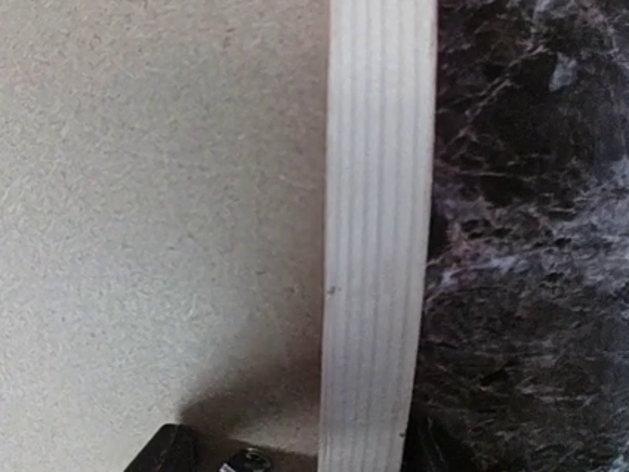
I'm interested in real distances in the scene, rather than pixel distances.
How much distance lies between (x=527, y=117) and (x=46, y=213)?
3.75 inches

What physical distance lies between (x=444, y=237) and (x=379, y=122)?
2.8 cm

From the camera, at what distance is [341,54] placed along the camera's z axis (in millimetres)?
67

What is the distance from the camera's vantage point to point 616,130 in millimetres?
74

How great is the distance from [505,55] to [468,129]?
0.046 feet

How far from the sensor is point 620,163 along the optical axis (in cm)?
7.6

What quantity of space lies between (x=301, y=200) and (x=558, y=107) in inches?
1.83

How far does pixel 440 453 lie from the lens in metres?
0.081

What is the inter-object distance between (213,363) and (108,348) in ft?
0.082

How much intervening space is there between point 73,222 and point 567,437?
0.112 meters

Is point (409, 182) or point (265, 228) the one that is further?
point (265, 228)

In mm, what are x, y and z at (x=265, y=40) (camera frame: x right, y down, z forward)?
(-8, -33, 80)

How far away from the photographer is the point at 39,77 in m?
0.089

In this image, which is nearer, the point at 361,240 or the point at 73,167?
the point at 361,240

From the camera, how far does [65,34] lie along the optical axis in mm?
86

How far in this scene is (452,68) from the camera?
0.255ft

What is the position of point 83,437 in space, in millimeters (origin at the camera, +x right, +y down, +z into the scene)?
(-58, 52, 114)

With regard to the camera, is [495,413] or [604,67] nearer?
[604,67]

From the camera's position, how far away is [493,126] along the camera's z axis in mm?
79

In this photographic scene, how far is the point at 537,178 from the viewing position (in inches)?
3.14

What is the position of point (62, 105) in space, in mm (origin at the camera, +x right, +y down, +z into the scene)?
(-50, -25, 90)
